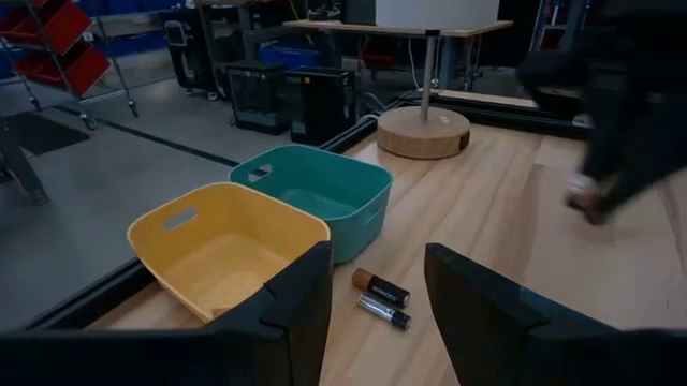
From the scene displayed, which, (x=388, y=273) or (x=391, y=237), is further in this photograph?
(x=391, y=237)

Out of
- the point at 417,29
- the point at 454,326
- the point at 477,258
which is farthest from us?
the point at 417,29

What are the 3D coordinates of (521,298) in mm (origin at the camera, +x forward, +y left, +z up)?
(68, -35, -20)

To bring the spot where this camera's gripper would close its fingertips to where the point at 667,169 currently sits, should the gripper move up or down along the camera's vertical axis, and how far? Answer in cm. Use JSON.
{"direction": "up", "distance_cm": 3.4}

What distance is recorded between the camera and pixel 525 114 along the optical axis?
0.594 metres

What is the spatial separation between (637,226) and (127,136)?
3535 mm

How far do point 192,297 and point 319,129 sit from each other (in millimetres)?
2412

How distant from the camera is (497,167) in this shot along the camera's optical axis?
468 mm

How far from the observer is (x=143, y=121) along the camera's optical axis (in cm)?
335.3

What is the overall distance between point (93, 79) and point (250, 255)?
3.998 metres

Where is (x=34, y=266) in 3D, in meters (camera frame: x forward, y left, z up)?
(1.627, 1.472, -0.332)

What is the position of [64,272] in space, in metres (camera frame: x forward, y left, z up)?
(1.572, 1.285, -0.351)

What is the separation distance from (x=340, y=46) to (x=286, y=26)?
53.5cm

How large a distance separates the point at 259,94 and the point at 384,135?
249.2cm

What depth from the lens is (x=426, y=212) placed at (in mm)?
387

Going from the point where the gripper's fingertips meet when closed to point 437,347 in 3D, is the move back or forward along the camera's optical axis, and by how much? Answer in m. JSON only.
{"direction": "forward", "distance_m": 0.136}

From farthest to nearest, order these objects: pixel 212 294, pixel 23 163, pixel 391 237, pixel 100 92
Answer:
pixel 100 92 > pixel 23 163 > pixel 391 237 > pixel 212 294

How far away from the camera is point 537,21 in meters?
2.875

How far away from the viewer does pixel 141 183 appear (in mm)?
2283

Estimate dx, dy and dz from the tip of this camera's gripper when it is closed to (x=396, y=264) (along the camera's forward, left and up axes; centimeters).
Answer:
(21.1, -3.7, -4.4)

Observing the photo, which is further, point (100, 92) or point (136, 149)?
point (100, 92)

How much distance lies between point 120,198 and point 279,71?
1.401 meters

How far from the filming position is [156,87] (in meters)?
4.286

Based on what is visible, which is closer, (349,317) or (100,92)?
(349,317)

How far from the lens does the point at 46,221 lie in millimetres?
1946

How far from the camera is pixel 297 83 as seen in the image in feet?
8.230

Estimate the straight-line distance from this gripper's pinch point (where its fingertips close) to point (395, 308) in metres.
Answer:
0.182
